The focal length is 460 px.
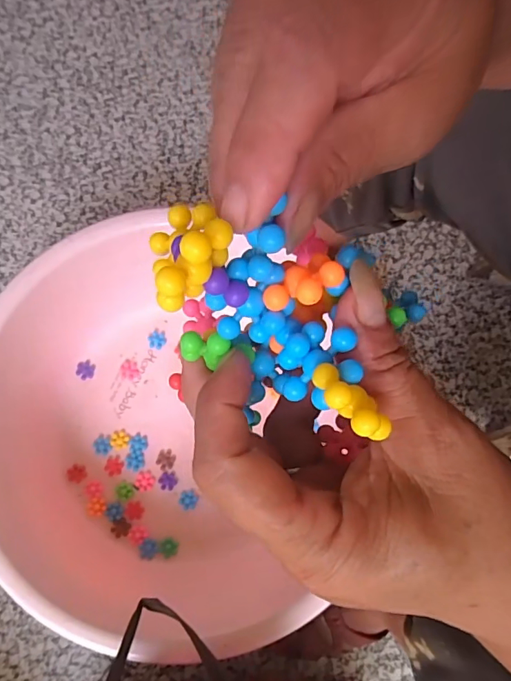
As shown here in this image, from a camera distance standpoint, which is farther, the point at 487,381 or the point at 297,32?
the point at 487,381

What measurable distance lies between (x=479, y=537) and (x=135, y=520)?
22.76 inches

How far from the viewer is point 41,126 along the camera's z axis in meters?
0.769

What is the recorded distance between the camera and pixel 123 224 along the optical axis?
0.547 meters

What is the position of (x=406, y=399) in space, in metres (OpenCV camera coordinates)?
(0.044, 0.019, 0.137)

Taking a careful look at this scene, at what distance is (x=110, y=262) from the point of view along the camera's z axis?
1.908ft

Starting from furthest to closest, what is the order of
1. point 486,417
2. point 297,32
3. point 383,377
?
point 486,417, point 383,377, point 297,32

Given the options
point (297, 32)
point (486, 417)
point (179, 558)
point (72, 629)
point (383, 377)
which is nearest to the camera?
point (297, 32)

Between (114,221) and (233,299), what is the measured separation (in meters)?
0.458

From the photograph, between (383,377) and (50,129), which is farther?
(50,129)

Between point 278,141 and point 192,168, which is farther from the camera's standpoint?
point 192,168

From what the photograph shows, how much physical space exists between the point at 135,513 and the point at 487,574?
0.577 m

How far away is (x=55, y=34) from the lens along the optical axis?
82.5 cm

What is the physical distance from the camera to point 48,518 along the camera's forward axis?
537 millimetres

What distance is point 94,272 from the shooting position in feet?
1.900

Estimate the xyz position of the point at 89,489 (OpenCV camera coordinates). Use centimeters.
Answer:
(-23.6, 21.4, 61.3)

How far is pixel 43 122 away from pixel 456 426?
2.770ft

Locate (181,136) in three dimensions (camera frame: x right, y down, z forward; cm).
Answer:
(-12.4, -32.7, 78.8)

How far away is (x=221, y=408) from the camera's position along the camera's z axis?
0.130 meters

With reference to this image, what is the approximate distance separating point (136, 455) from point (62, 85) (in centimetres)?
62.5

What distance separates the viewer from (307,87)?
11.1 centimetres

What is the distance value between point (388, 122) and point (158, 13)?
88.7 cm

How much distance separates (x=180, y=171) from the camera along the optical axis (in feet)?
2.520
